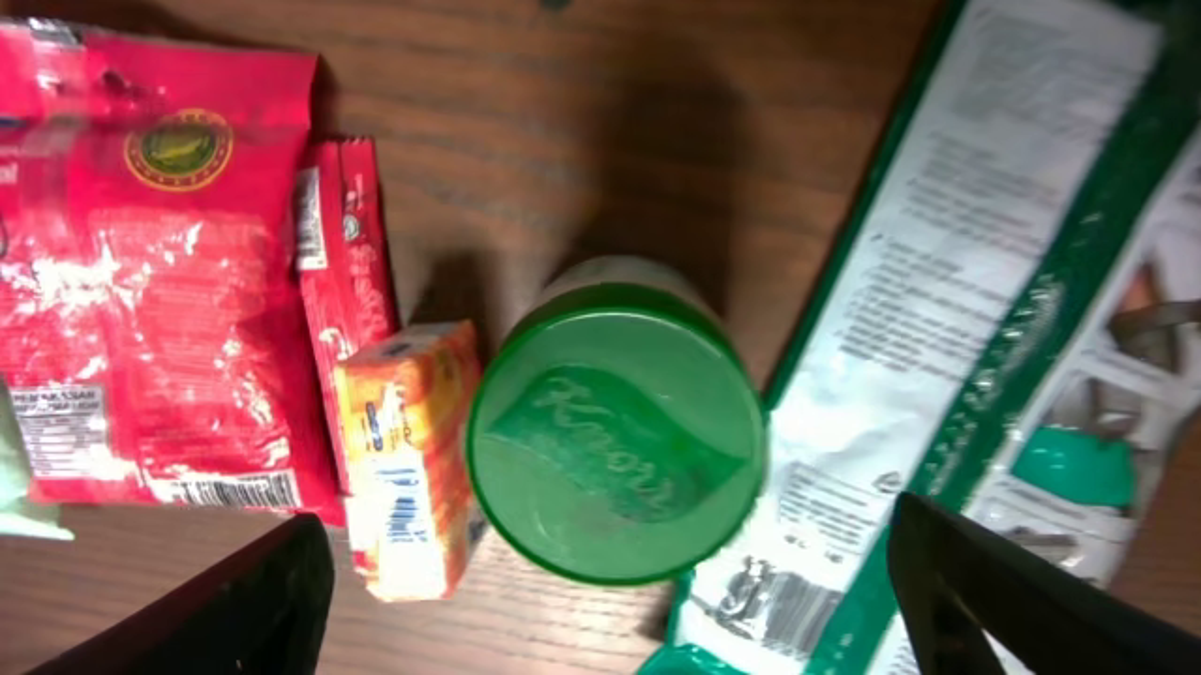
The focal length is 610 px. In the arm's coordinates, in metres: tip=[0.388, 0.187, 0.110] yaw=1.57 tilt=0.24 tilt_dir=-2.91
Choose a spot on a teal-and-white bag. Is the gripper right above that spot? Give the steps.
Teal-and-white bag: pixel (974, 357)
Where the gripper would land: (604, 465)
Error right in the image ≈ 0.113 m
Error up in the image ≈ 0.010 m
Image right, in the arm's axes = (cos(yaw), sin(yaw)) = (cos(1.57), sin(1.57)) = (0.001, 1.000)
Image up, in the arm's axes = (-sin(yaw), cos(yaw)) = (-1.000, 0.001)
Move = error right × image right + error up × image up = 0.113 × (0.001, 1.000) + 0.010 × (-1.000, 0.001) = (-0.010, 0.113) m
New position = tip + move = (0.388, 0.187) + (-0.010, 0.113) = (0.378, 0.300) m
Length of the move = √((-0.010)² + 0.113²) = 0.113 m
Lined up (within 0.02 m)? 0.113 ≥ 0.02, so no
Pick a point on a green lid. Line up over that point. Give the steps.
Green lid: pixel (616, 443)
Where the gripper would land: (604, 465)
Error right in the image ≈ 0.002 m
Error up in the image ≈ 0.005 m
Image right, in the arm's axes = (cos(yaw), sin(yaw)) = (cos(1.57), sin(1.57)) = (0.001, 1.000)
Image up, in the arm's axes = (-sin(yaw), cos(yaw)) = (-1.000, 0.001)
Move = error right × image right + error up × image up = 0.002 × (0.001, 1.000) + 0.005 × (-1.000, 0.001) = (-0.005, 0.002) m
New position = tip + move = (0.388, 0.187) + (-0.005, 0.002) = (0.383, 0.189) m
Length of the move = √((-0.005)² + 0.002²) = 0.005 m
Lined up already (within 0.02 m)? 0.005 < 0.02, so yes
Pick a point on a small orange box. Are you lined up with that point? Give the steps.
Small orange box: pixel (404, 454)
Where the gripper would land: (604, 465)
Error right in the image ≈ -0.057 m
Error up in the image ≈ -0.012 m
Image right, in the arm's axes = (cos(yaw), sin(yaw)) = (cos(1.57), sin(1.57)) = (0.001, 1.000)
Image up, in the arm's axes = (-sin(yaw), cos(yaw)) = (-1.000, 0.001)
Move = error right × image right + error up × image up = -0.057 × (0.001, 1.000) + (-0.012) × (-1.000, 0.001) = (0.012, -0.057) m
New position = tip + move = (0.388, 0.187) + (0.012, -0.057) = (0.400, 0.130) m
Length of the move = √(0.012² + (-0.057)²) = 0.058 m
Lined up (within 0.02 m)? 0.058 ≥ 0.02, so no
